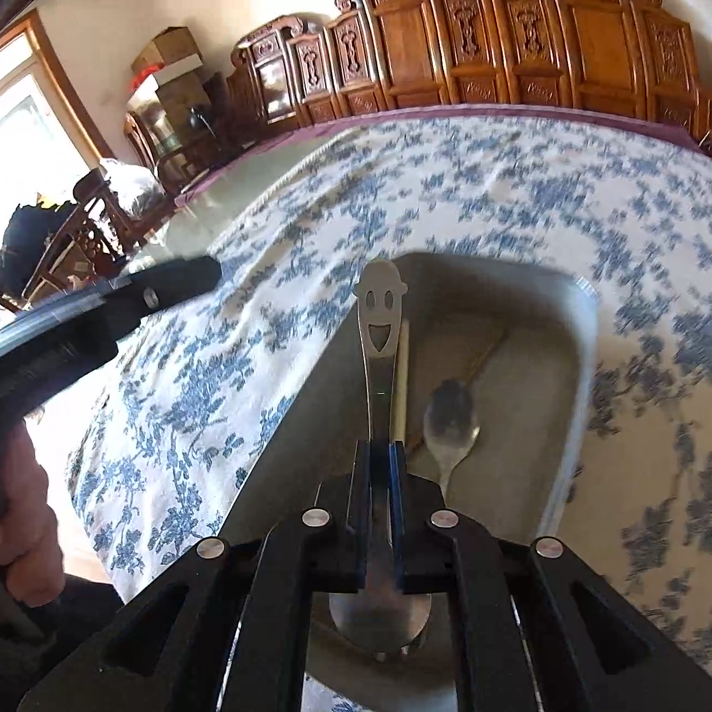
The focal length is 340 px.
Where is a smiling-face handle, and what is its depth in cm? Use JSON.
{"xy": [379, 307], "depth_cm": 11.3}
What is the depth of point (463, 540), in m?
0.070
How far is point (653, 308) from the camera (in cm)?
17.7
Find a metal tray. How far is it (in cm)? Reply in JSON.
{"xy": [584, 307], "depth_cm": 14.5}
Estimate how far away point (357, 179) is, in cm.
39.9
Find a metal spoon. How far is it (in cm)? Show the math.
Position in the image: (451, 419)
Edges: (424, 442), (479, 429)
Apparent size = sqrt((479 - 424)**2 + (442 - 429)**2) = 57 px
True size ~ 3.0 cm
Distance from the camera = focal length * true size / apparent size = 340 * 3.0 / 57 = 17.9 cm
